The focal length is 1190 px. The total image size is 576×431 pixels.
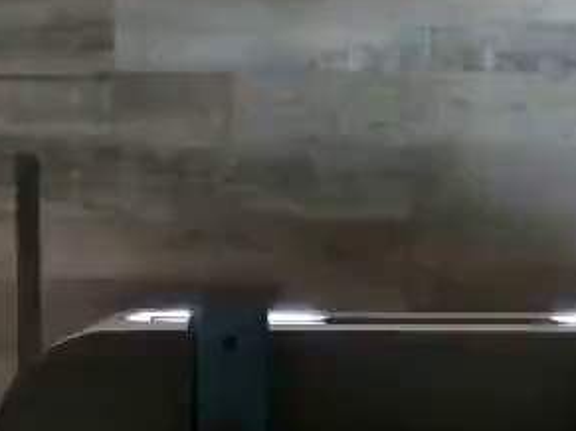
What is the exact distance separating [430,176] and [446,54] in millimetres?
103

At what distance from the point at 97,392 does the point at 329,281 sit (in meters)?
0.354

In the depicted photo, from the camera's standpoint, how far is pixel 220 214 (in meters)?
0.998

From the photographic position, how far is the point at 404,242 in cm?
98.6

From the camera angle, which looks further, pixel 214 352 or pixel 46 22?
pixel 46 22

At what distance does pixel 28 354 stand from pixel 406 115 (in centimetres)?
37.3

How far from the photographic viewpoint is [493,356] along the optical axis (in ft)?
2.082

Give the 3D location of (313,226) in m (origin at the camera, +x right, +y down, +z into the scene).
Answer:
(0.021, 0.009, 0.992)

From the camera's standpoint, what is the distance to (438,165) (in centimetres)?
98.1

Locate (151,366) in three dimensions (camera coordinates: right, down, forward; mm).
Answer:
(-75, 83, 666)

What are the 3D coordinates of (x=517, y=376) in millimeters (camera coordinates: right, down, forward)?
(122, 86, 634)

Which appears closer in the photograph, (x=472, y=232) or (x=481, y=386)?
(x=481, y=386)

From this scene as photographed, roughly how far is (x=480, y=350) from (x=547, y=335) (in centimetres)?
3.7

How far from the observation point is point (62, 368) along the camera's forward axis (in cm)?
67.3

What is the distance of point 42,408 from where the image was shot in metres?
0.674

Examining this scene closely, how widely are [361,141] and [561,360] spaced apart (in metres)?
0.390

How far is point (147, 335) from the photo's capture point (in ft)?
2.184

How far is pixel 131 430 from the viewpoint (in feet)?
2.193

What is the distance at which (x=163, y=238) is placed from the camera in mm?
1004

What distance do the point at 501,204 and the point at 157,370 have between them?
410 mm
